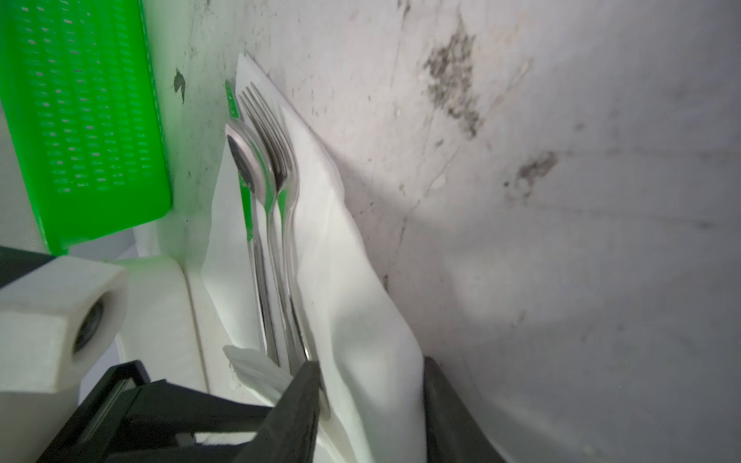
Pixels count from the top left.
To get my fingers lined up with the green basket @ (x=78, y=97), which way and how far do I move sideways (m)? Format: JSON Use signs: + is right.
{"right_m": -0.247}

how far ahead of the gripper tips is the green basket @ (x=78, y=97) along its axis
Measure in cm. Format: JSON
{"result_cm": 18.8}

